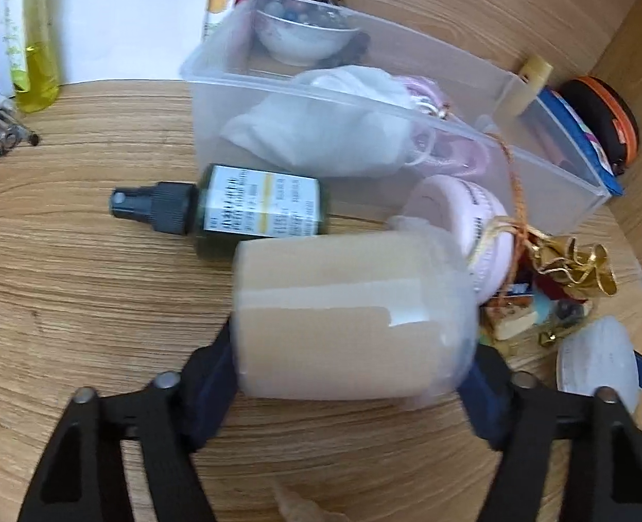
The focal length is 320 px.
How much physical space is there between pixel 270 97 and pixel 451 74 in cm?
21.7

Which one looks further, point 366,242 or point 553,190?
point 553,190

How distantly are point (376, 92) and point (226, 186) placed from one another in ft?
0.297

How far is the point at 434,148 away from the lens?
0.417 ft

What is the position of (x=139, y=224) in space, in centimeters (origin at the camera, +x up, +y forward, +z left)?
(1.6, 13.9, 9.1)

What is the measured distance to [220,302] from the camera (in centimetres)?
13.3

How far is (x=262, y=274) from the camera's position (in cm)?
9.0

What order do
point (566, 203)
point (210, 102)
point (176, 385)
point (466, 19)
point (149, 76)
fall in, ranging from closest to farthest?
1. point (176, 385)
2. point (210, 102)
3. point (566, 203)
4. point (149, 76)
5. point (466, 19)

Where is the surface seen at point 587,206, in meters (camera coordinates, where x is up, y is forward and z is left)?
(0.033, 0.158, -0.183)

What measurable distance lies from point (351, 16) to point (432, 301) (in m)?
0.230

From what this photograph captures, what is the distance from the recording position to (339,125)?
0.388ft

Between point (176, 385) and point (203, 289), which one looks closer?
point (176, 385)

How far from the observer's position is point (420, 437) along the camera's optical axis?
12.1 cm

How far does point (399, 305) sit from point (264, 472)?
84mm

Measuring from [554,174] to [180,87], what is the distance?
0.265 metres

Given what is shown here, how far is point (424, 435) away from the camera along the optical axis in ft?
0.399

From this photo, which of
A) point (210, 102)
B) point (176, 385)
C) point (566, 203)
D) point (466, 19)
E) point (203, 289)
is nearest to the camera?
point (176, 385)

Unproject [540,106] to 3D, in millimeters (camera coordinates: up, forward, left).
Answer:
(131, 201, -189)

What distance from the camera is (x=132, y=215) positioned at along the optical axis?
116 mm

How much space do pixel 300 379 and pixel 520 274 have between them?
0.366 feet

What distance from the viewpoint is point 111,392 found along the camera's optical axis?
0.099m

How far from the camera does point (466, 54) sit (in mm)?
213
